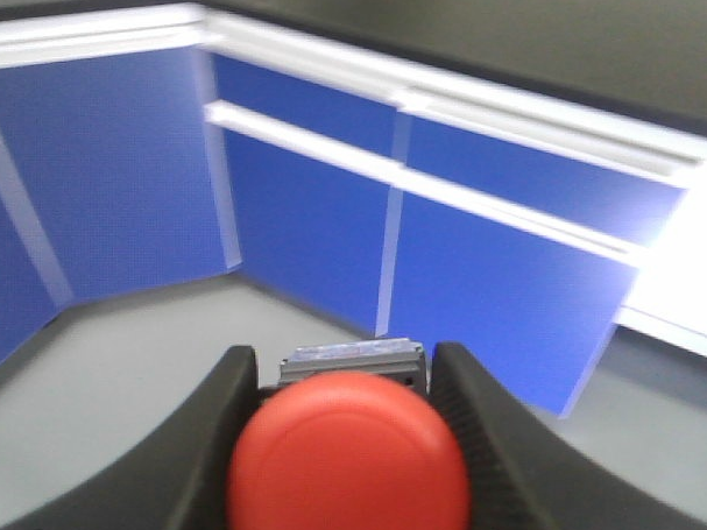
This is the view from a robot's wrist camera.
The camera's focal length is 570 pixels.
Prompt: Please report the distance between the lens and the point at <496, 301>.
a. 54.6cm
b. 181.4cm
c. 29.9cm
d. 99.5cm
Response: d.

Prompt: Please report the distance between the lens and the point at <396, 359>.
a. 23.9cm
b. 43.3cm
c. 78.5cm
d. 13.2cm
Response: d.

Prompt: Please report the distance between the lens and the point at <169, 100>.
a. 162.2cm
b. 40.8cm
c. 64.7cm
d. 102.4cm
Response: d.

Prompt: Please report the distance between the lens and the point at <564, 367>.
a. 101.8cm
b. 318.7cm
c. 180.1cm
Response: a.

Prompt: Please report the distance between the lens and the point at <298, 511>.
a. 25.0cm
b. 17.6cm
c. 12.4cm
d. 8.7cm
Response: d.

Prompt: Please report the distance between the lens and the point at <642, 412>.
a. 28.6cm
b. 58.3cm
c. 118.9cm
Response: c.

